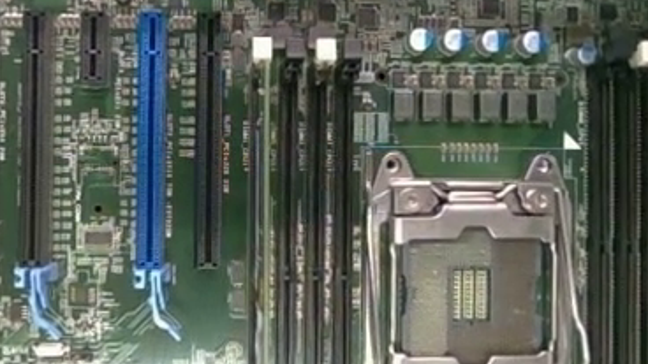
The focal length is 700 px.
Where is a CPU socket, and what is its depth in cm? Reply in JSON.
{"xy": [472, 298], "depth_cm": 25.1}
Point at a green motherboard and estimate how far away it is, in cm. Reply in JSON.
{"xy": [53, 347], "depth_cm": 24.8}
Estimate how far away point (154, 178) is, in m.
0.24
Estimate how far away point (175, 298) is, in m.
0.25
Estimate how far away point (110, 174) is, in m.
0.25
